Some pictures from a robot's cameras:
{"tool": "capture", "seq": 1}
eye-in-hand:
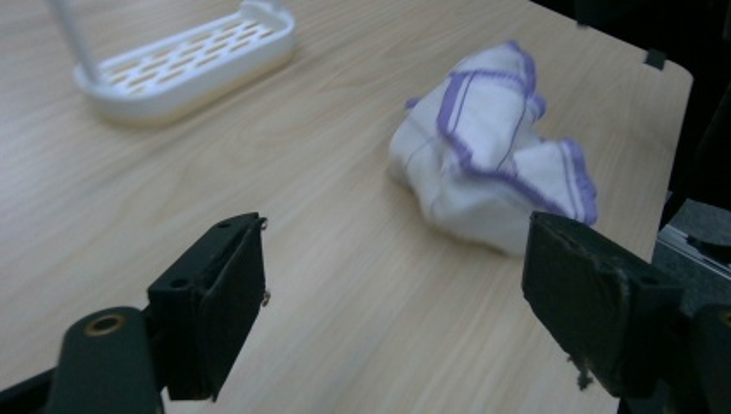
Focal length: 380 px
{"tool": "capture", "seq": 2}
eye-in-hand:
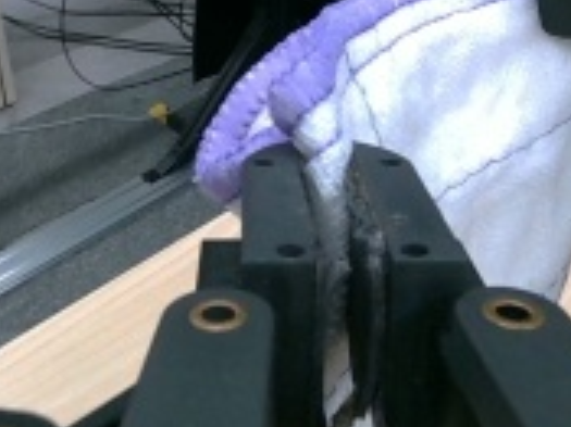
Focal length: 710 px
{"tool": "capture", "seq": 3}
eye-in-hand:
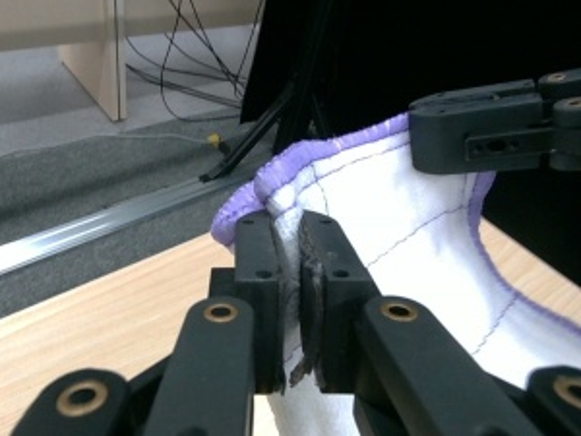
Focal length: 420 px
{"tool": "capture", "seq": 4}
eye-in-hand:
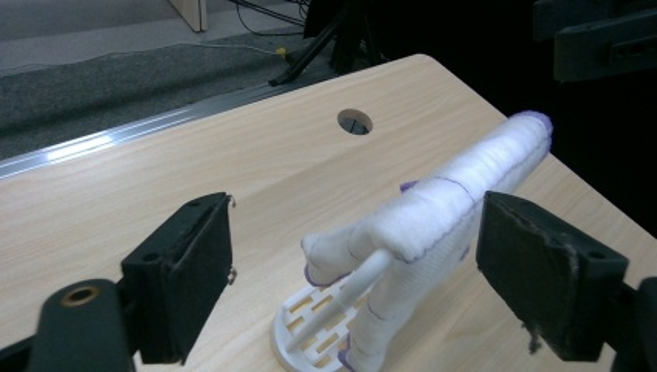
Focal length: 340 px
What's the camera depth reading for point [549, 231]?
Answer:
About 2.8 in.
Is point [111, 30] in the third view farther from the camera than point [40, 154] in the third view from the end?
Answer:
No.
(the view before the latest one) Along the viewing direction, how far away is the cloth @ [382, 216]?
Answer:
About 5.7 in.
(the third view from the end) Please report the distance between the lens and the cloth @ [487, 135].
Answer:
About 5.3 in.
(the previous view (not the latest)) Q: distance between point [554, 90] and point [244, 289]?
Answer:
About 5.2 in.
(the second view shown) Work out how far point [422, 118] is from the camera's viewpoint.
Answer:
About 5.2 in.
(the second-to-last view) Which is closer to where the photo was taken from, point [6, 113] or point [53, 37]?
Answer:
Point [53, 37].
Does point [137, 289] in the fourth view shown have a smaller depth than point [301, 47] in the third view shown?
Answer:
Yes.
